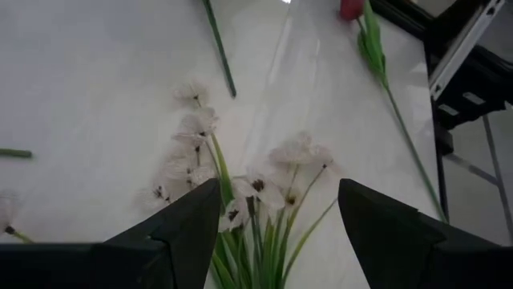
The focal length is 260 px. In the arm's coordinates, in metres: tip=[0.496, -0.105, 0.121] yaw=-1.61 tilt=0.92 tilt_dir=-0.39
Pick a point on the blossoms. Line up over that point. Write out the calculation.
Blossoms: at (240, 193)
Spot straight below the gripper: (213, 234)
Error right in the image ≈ 0.012 m
Error up in the image ≈ 0.028 m
Image right, in the arm's axes = (cos(yaw), sin(yaw)) = (cos(-1.61), sin(-1.61)) = (-0.039, -0.999)
Image up, in the arm's axes = (-sin(yaw), cos(yaw)) = (0.999, -0.039)
Move = error right × image right + error up × image up = 0.012 × (-0.039, -0.999) + 0.028 × (0.999, -0.039) = (0.028, -0.013) m
New position = tip + move = (0.496, -0.105) + (0.028, -0.013) = (0.524, -0.118) m
Length of the move = √(0.028² + (-0.013)²) = 0.031 m
Already lined up (within 0.02 m)? 0.031 ≥ 0.02, so no
